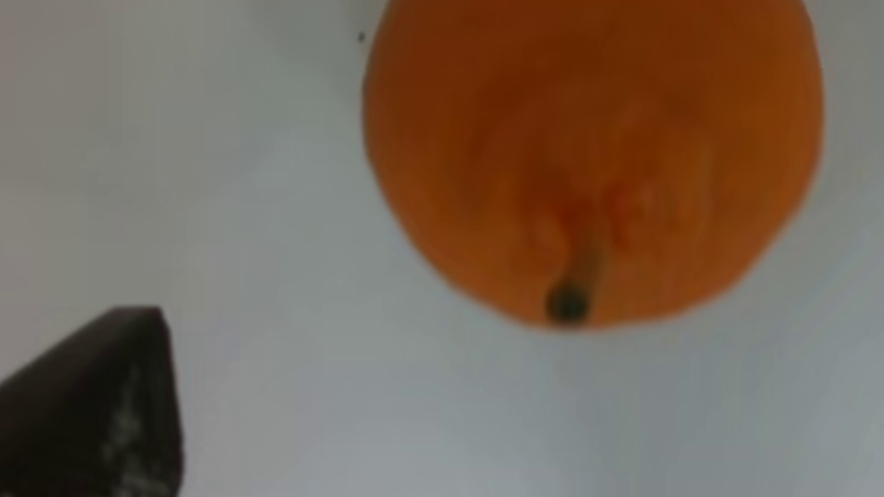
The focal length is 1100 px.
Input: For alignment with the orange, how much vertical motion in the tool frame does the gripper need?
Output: up by 11mm
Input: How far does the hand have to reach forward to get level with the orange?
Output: 54mm
